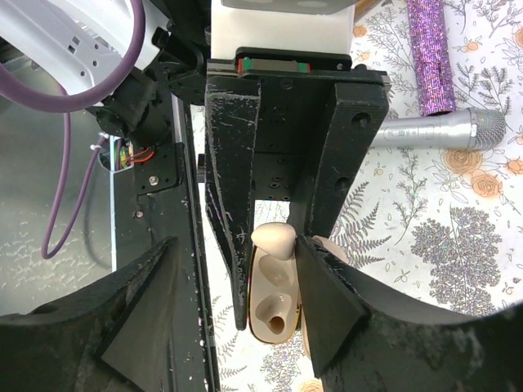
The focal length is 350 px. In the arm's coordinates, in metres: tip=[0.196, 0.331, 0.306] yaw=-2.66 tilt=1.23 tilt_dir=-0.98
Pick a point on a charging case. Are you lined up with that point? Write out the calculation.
Charging case: pixel (273, 304)
Where the gripper would land if lowered straight down: (249, 251)
Gap right in the image ≈ 0.009 m
Gap up in the image ≈ -0.024 m
Image right, in the arm's axes = (cos(yaw), sin(yaw)) = (cos(-2.66), sin(-2.66)) = (-0.886, -0.463)
Image up, in the arm's axes = (-sin(yaw), cos(yaw)) = (0.463, -0.886)
Move = gap right × image right + gap up × image up = 0.009 × (-0.886, -0.463) + (-0.024) × (0.463, -0.886) = (-0.019, 0.017) m
New position = tip + move = (0.196, 0.331) + (-0.019, 0.017) = (0.177, 0.348) m
Length of the move = √((-0.019)² + 0.017²) = 0.025 m
Lined up (within 0.02 m)? 0.025 ≥ 0.02, so no
